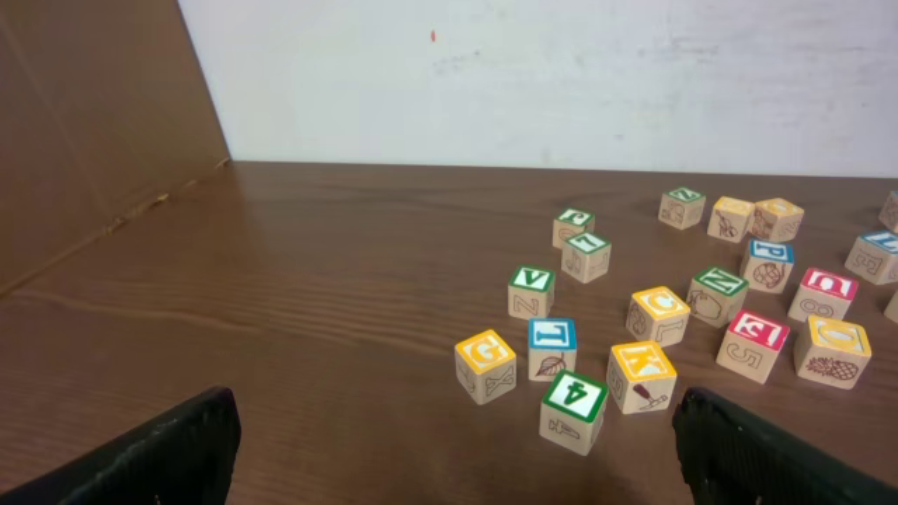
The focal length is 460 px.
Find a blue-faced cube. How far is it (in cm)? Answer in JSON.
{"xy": [553, 334], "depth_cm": 30.1}
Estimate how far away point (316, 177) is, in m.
0.637
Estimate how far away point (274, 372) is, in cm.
33.1
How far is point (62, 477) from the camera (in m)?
0.060
